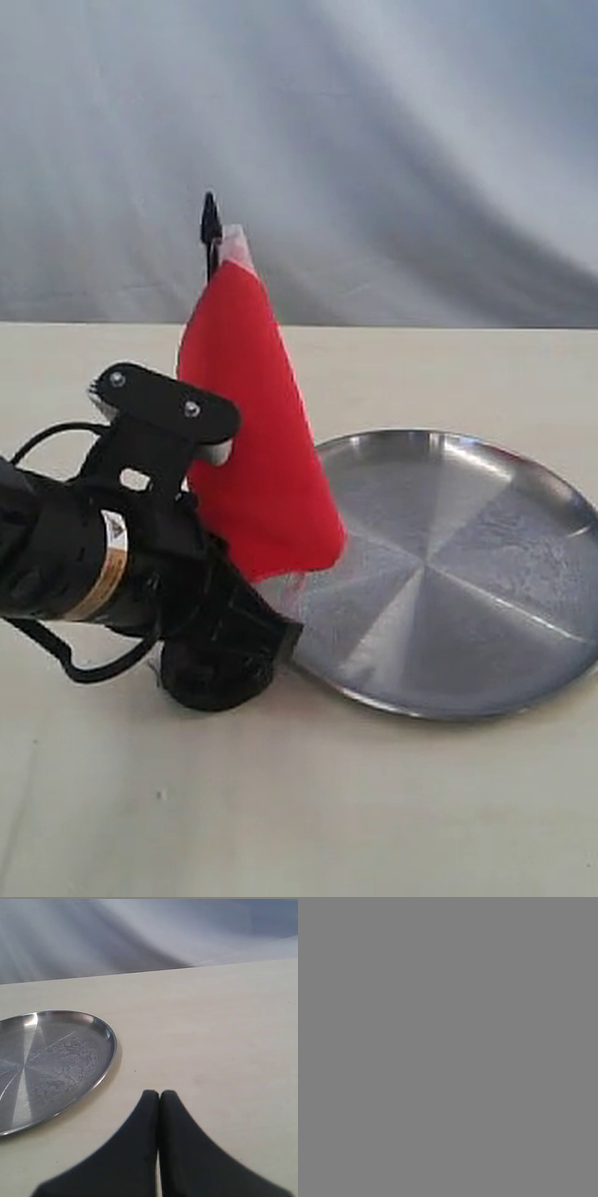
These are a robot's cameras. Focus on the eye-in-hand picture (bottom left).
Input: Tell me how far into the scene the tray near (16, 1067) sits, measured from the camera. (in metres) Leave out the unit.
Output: 0.403
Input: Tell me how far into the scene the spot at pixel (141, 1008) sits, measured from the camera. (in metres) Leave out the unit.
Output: 0.513
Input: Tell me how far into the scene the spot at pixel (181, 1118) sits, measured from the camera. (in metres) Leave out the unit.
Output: 0.094
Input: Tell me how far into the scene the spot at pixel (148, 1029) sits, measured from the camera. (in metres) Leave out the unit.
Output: 0.455
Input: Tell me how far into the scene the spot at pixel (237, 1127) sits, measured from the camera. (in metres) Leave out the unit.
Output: 0.299
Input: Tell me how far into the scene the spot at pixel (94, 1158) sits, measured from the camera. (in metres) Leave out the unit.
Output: 0.071
